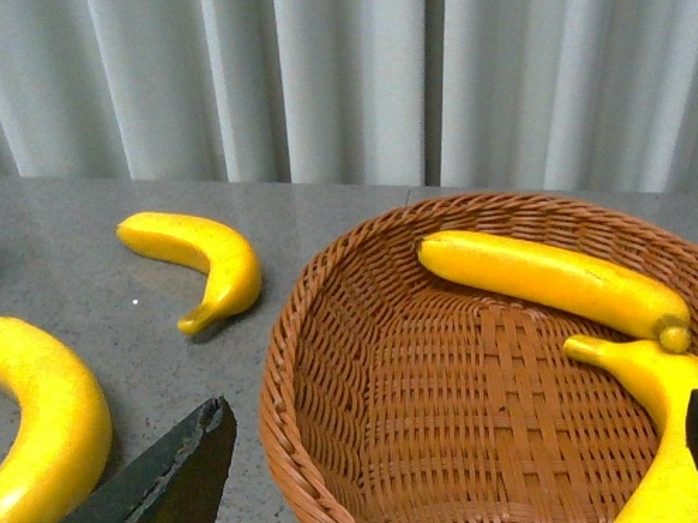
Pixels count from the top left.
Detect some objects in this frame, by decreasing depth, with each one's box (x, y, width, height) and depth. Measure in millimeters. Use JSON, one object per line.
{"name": "yellow banana", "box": [117, 211, 145, 125], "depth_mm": 413}
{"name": "yellow banana", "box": [417, 230, 274, 122], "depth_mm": 325}

